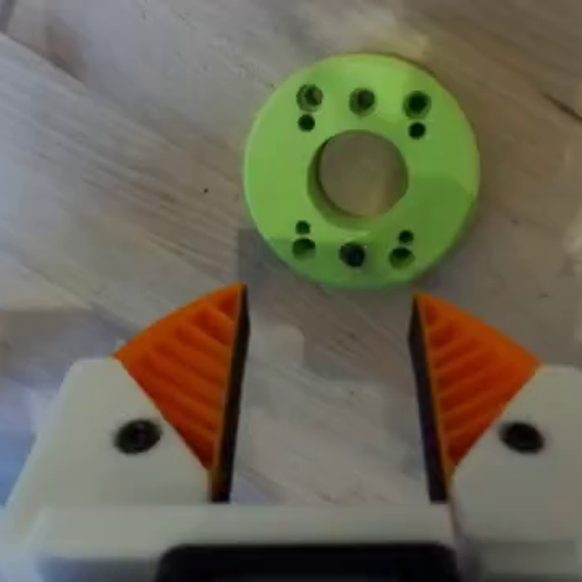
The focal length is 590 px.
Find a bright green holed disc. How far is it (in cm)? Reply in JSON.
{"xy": [371, 94], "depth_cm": 21.2}
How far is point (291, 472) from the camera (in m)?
0.298
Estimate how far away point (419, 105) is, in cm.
21.1
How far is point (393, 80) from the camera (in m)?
0.205
